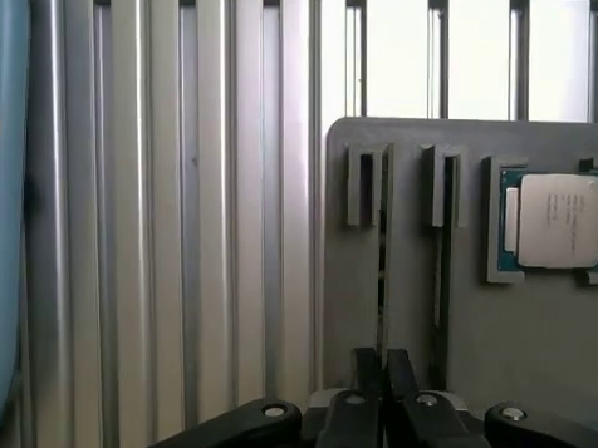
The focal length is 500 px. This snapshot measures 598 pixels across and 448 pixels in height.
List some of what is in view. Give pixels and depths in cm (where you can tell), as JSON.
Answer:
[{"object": "grey fixture plate", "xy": [539, 345], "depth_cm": 22.7}, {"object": "ram", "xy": [381, 288]}, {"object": "CPU chip", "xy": [557, 221], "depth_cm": 21.1}]

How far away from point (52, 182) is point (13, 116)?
46 millimetres

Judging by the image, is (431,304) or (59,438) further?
(59,438)

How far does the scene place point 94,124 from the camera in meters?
0.246

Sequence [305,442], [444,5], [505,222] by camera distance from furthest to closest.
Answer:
[444,5] → [505,222] → [305,442]

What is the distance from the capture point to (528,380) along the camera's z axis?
0.227 m

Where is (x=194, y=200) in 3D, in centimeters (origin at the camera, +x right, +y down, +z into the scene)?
(-5.1, -1.2, 24.6)

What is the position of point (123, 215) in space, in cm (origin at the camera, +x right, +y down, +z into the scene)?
(-8.4, -0.4, 24.6)

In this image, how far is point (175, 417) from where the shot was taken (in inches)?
9.70

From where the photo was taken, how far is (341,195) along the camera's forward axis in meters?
0.233

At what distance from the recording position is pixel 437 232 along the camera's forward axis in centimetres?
22.2

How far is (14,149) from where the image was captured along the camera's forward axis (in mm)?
208

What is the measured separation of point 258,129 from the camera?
0.795ft

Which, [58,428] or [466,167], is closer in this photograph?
[466,167]

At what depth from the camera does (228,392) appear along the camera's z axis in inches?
9.64

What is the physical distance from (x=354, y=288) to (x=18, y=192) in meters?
0.150

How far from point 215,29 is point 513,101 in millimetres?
149
